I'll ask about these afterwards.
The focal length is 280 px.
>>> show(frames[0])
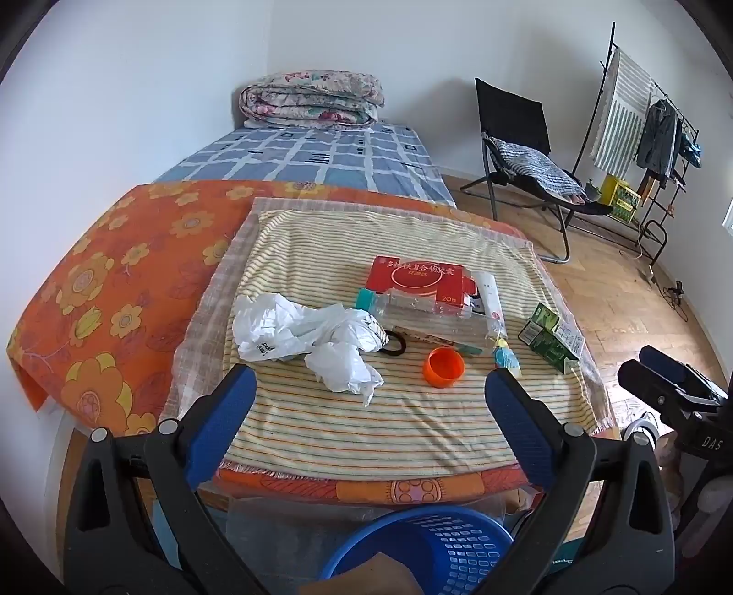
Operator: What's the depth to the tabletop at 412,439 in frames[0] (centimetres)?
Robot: 26.6 cm.
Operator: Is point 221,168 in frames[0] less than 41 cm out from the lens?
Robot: Nope.
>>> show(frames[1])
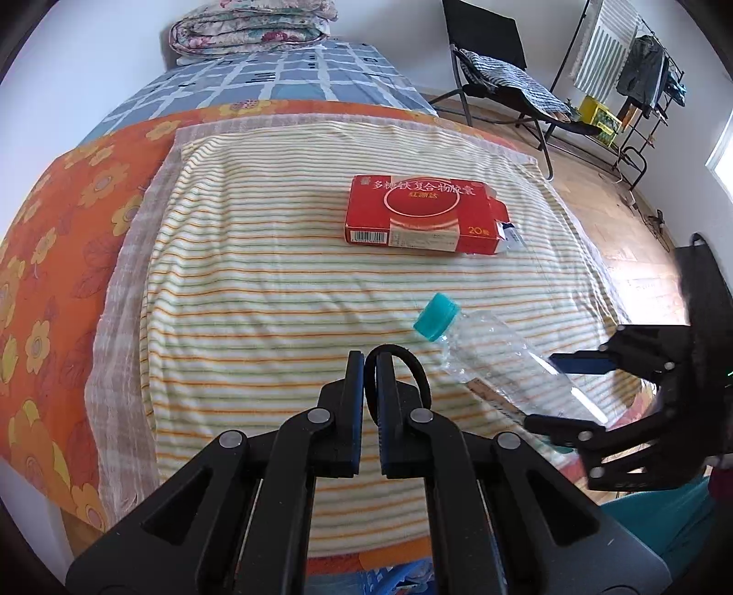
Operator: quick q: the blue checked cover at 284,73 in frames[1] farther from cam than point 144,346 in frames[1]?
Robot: Yep.
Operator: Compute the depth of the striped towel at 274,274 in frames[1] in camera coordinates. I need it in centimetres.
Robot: 21.5 cm.
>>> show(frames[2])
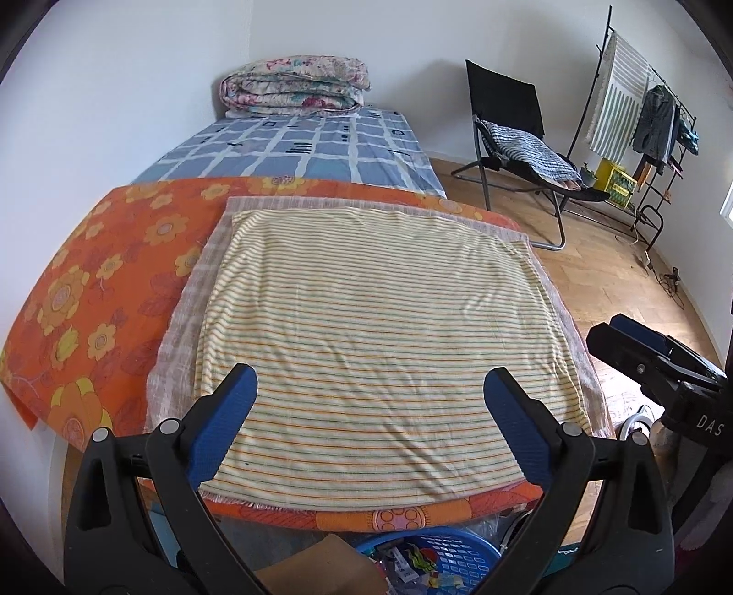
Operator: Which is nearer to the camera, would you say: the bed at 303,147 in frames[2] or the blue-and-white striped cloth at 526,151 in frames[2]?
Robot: The bed.
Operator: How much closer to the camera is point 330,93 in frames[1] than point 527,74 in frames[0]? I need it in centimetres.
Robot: 74.9 cm.
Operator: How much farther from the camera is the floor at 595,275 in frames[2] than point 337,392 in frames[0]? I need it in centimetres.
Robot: 85.0 cm.
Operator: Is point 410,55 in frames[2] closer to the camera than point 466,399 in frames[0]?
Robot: Nope.
